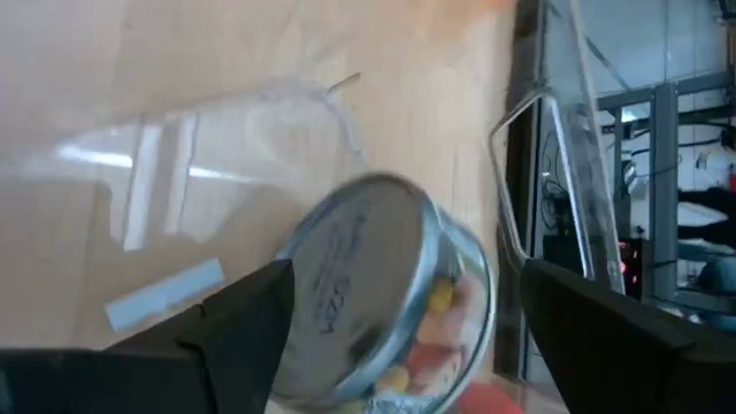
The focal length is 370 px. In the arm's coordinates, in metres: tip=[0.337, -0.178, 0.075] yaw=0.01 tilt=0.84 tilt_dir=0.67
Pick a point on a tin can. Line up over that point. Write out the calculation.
Tin can: pixel (395, 305)
Where the gripper would land: (406, 272)
Offset right in the picture ≈ -0.013 m
Offset up in the picture ≈ -0.007 m
Picture right, in the arm's axes = (cos(yaw), sin(yaw)) = (cos(0.01), sin(0.01)) = (1.000, 0.010)
Picture up, in the arm's axes = (-sin(yaw), cos(yaw)) = (-0.010, 1.000)
Move = offset right × picture right + offset up × picture up = -0.013 × (1.000, 0.010) + (-0.007) × (-0.010, 1.000) = (-0.013, -0.007) m
New position = tip + move = (0.337, -0.178) + (-0.013, -0.007) = (0.324, -0.185) m
Distance to move = √((-0.013)² + (-0.007)²) = 0.015 m
Lined up before moving (within 0.02 m)? 0.015 < 0.02, so yes
